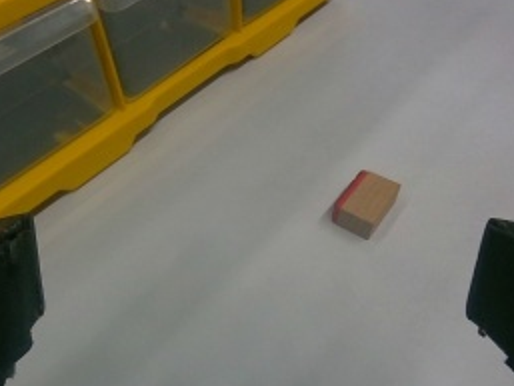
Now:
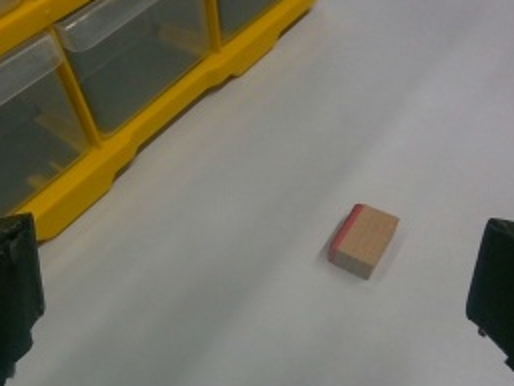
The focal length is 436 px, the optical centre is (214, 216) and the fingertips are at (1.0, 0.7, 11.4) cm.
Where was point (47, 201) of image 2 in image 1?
[70, 153]
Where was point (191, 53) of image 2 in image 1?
[213, 30]
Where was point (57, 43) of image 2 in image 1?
[93, 2]
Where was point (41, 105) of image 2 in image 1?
[70, 69]
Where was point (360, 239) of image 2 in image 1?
[363, 201]
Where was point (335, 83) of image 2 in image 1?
[348, 67]
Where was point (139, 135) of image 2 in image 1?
[160, 101]
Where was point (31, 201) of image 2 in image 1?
[55, 152]
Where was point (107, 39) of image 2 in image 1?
[140, 2]
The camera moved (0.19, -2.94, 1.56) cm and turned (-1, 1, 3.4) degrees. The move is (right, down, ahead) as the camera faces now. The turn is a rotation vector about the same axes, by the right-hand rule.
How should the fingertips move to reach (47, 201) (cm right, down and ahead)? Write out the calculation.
In image 1: (70, 153)
Lens distortion: small
Without the rotation = (70, 153) rotated by (1, -1, -3.4) degrees = (57, 154)
Disparity in y = 154 - 201 = -47 px
Pixels from centre = 154 - 216 = -62 px
Depth = (focal length × move down - pixels from centre × move ahead) / disparity = (436 × (-2.94) - (-62) × 1.56) / (-47) = (-1281.84 - (-96.72)) / (-47) = -1185.12 / (-47) = 25.2 cm
Right of the camera = (x - centre x) × depth / focal length = (47 - 214) × 25.2 / 436 = -9.7 cm
Down from the camera = (y - centre y) × depth / focal length = (201 - 216) × 25.2 / 436 = -0.9 cm
Offset = (right, down, depth) - fingertips = (-9.7, -0.9, 25.2) - (1.0, 0.7, 11.4) = (-10.7, -1.6, 13.8) cm
Is that point where the fingertips would close? no
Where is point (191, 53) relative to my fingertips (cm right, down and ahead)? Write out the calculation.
In image 1: (213, 30)
Lens distortion: small
Without the rotation = (213, 30) rotated by (1, -1, -3.4) degrees = (194, 21)
Disparity in y = 21 - 53 = -32 px
Pixels from centre = 21 - 216 = -195 px
Depth = (focal length × move down - pixels from centre × move ahead) / disparity = (436 × (-2.94) - (-195) × 1.56) / (-32) = (-1281.84 - (-304.2)) / (-32) = -977.64 / (-32) = 30.6 cm
Right of the camera = (x - centre x) × depth / focal length = (191 - 214) × 30.6 / 436 = -1.6 cm
Down from the camera = (y - centre y) × depth / focal length = (53 - 216) × 30.6 / 436 = -11.4 cm
Offset = (right, down, depth) - fingertips = (-1.6, -11.4, 30.6) - (1.0, 0.7, 11.4) = (-2.6, -12.1, 19.2) cm
Is that point where the fingertips would close? no
